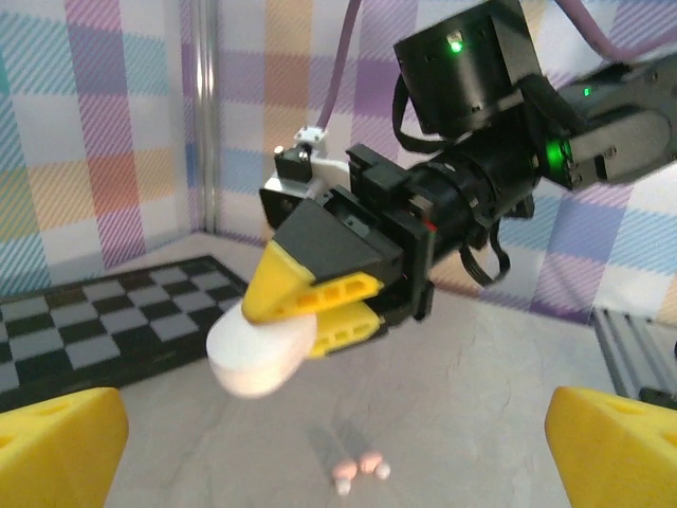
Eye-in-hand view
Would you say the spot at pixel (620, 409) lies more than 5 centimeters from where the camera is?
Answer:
Yes.
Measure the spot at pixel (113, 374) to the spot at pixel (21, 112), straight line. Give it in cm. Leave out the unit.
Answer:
36.2
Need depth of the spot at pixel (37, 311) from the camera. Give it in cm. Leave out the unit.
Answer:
44.9
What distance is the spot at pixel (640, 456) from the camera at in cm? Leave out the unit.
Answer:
6.6
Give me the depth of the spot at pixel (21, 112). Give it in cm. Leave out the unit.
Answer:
51.1
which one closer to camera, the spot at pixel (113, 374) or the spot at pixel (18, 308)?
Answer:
spot at pixel (113, 374)
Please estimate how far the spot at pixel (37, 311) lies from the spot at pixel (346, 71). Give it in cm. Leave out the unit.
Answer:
56.6
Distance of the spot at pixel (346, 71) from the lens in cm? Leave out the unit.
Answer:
69.8
